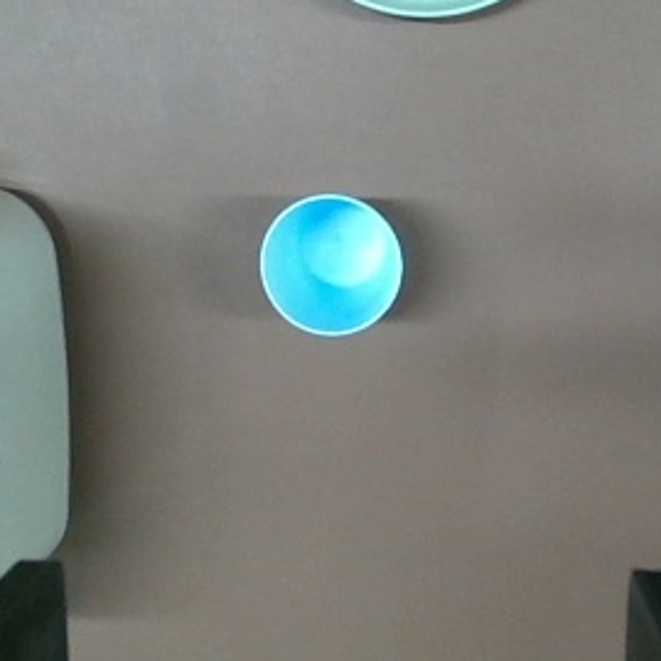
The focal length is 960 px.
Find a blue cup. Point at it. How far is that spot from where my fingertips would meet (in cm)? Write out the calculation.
Where the fingertips would meet: at (348, 621), depth ≈ 16.4 cm
Blue cup: at (332, 251), depth ≈ 58.5 cm
Forward = object depth - fingertip depth = 58.5 - 16.4 = 42.1 cm
Right of the fingertips ≈ -3.6 cm
Down from the fingertips ≈ -6.8 cm
Straight-line distance = sqrt(forward^2 + right^2 + down^2) = sqrt(42.1^2 + (-3.6)^2 + (-6.8)^2) = 42.8 cm
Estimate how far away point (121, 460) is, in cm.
62.3
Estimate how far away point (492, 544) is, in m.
0.626
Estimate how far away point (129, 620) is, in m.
0.642
